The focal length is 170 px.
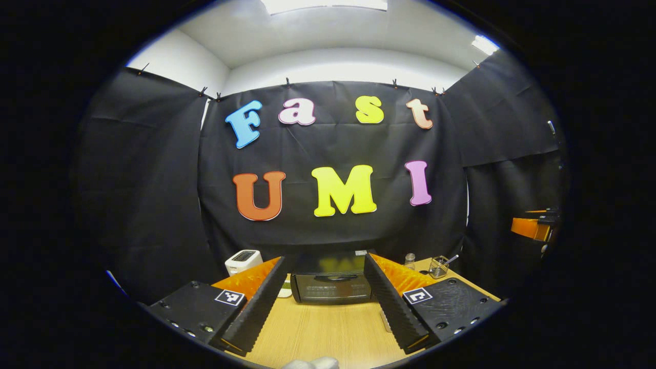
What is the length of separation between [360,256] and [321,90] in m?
1.059

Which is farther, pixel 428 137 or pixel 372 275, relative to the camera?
pixel 428 137

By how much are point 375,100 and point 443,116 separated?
1.758ft

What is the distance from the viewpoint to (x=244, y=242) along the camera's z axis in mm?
768

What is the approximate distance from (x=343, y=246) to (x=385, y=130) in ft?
2.537

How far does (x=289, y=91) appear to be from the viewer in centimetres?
87.9

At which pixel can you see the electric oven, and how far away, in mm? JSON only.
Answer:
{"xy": [332, 287], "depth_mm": 449}

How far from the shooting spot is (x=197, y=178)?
724mm

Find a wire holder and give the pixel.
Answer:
[438,266]

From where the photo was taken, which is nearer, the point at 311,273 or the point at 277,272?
the point at 277,272

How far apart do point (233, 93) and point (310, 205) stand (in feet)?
3.482

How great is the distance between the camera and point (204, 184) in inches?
29.00

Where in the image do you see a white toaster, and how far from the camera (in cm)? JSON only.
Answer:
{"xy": [242, 261], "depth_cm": 56.3}

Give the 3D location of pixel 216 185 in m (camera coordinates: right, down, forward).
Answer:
(-0.610, -0.017, 0.757)

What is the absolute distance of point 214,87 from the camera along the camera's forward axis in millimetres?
807

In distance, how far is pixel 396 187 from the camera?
831 millimetres

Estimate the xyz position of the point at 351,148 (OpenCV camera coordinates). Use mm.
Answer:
(135, -244, 859)

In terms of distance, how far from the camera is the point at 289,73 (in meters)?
0.910

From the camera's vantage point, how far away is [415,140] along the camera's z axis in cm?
84.0

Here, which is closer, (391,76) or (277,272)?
(277,272)
